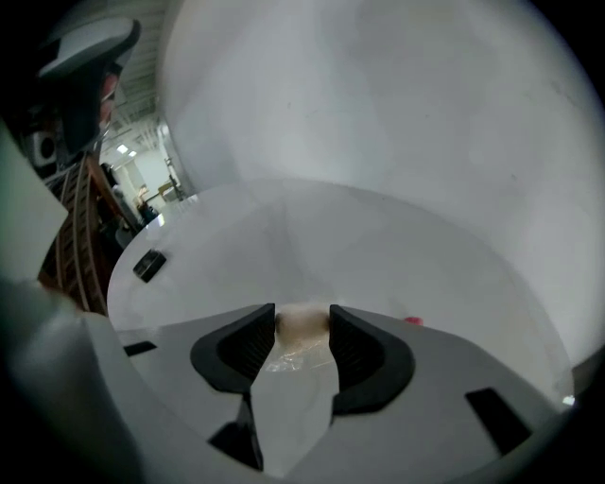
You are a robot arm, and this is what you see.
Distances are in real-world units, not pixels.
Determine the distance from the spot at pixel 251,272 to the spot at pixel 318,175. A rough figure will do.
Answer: About 33 centimetres, straight-line.
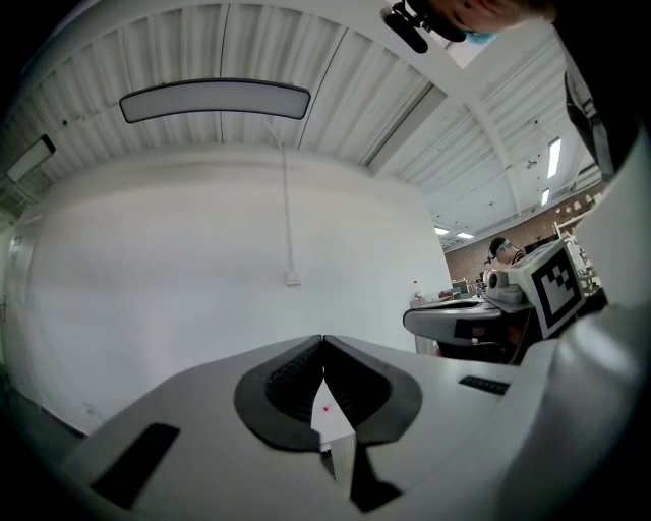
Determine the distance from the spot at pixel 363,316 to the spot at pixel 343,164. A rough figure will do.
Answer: About 141 centimetres, straight-line.
